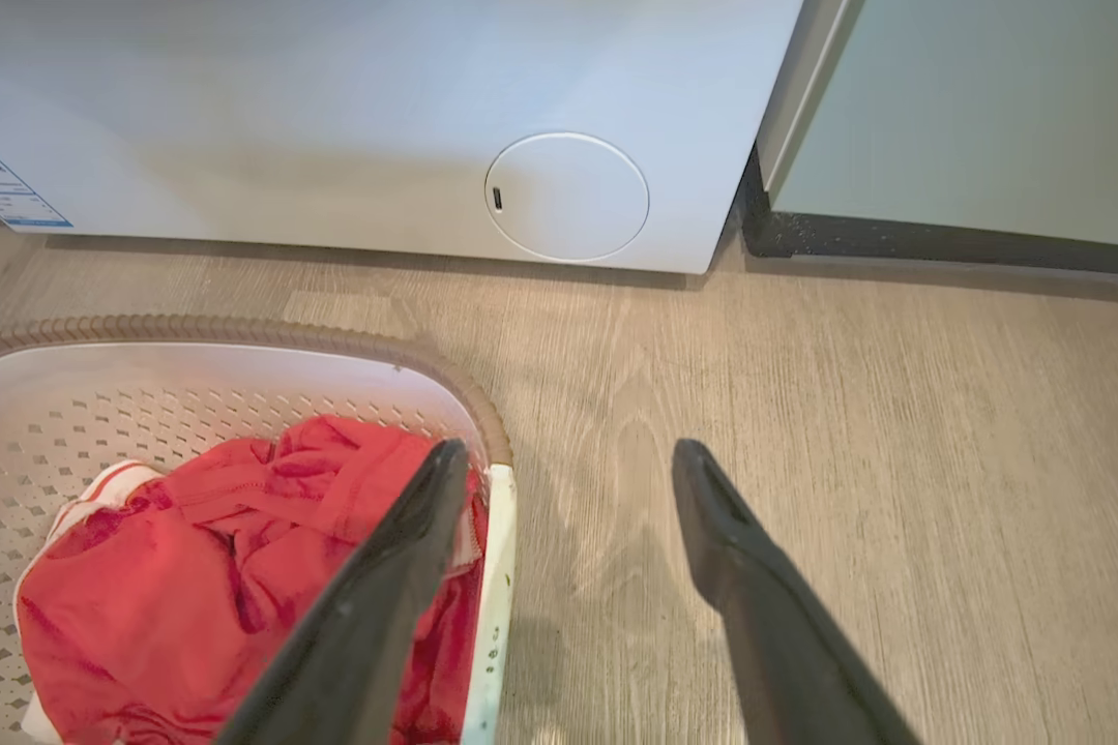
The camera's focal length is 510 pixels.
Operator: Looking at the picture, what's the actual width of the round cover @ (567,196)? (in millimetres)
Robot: 108 mm
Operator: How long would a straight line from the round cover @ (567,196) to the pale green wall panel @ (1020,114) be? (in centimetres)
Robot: 26.3 cm
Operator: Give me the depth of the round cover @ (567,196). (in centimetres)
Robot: 33.9 cm
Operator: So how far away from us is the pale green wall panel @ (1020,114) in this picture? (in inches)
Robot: 10.8 in
